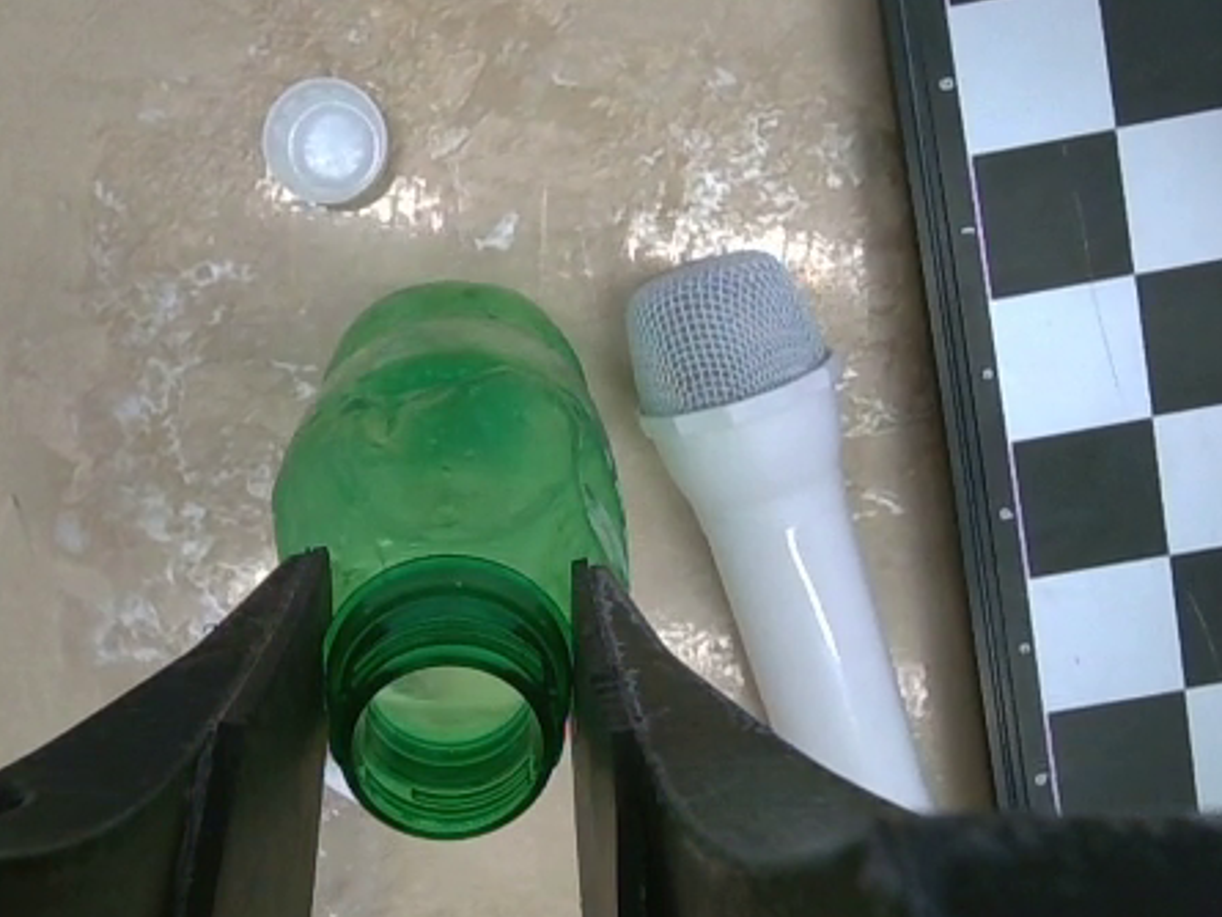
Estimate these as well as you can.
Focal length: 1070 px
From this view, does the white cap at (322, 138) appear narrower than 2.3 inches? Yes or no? Yes
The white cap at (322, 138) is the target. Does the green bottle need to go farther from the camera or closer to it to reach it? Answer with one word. Farther
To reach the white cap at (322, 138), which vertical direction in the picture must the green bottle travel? Up
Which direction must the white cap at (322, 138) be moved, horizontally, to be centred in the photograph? Right
